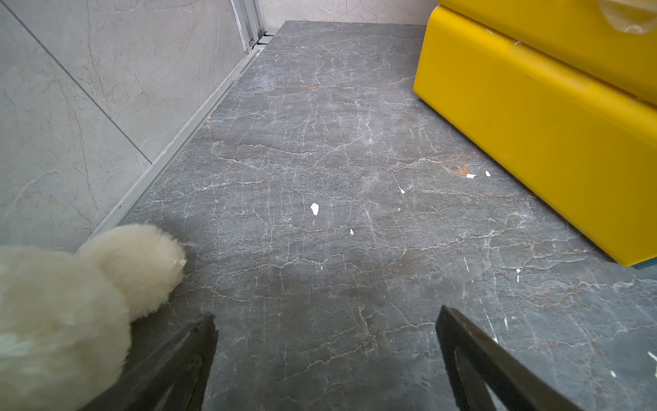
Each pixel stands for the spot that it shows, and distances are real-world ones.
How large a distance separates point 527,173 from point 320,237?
0.157 m

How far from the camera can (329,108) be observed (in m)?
0.249

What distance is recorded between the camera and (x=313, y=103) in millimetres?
255

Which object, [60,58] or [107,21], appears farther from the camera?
[107,21]

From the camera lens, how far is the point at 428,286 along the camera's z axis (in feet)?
0.472

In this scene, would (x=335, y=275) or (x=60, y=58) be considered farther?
(x=60, y=58)

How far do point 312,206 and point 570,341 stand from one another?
0.169 m

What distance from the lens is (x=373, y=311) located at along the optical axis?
139 millimetres

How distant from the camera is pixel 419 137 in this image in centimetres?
21.6

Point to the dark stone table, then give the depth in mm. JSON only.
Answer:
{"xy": [320, 177], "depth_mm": 198}

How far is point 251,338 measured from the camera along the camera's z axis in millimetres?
136

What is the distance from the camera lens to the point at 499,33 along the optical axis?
0.505 ft

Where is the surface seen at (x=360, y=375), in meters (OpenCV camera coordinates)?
(0.017, 0.089, 0.123)

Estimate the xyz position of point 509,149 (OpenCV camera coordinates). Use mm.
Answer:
(137, -33, 173)

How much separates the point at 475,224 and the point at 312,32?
346 mm

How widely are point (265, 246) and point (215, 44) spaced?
1.110 feet

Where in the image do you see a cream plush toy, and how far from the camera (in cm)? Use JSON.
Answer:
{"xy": [71, 302], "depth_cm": 8.8}

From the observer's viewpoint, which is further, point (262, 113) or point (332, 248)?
point (262, 113)

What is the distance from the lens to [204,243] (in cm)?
17.2
